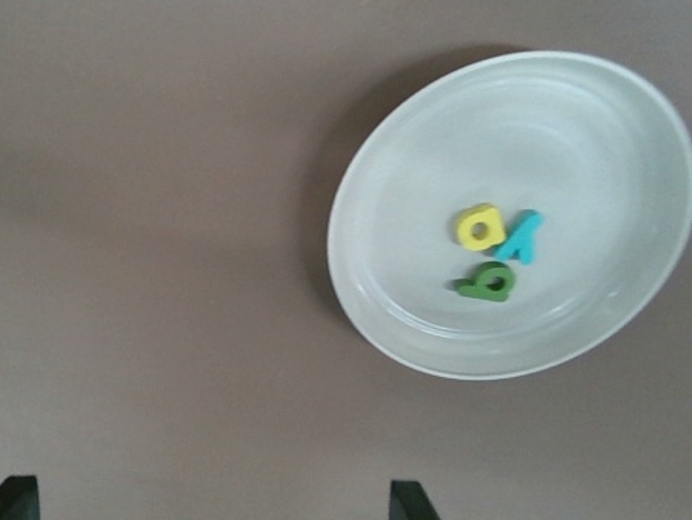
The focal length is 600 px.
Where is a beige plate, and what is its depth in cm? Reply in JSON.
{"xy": [595, 105], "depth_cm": 30.6}
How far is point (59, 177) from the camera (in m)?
0.347
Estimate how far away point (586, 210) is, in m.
0.340
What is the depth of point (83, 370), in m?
0.415
